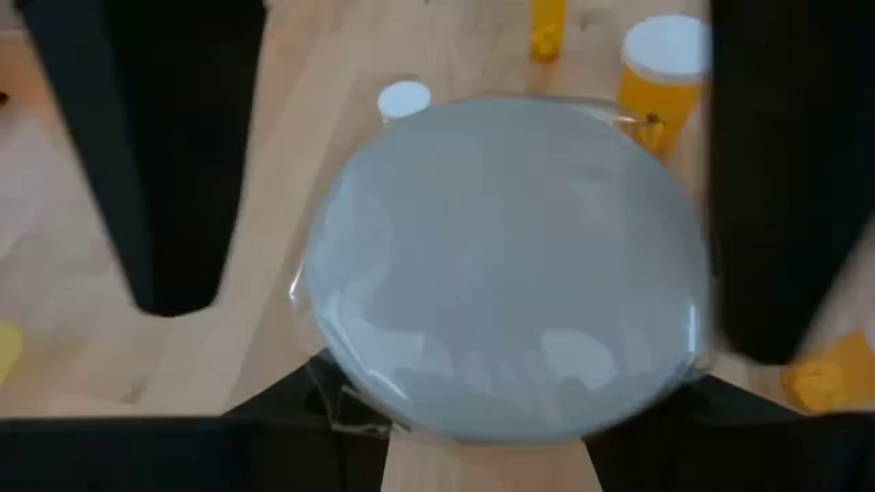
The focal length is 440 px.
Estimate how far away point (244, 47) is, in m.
0.07
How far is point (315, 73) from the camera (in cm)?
33.6
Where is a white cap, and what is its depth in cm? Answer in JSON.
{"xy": [405, 97], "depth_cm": 21.8}
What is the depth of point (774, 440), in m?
0.04
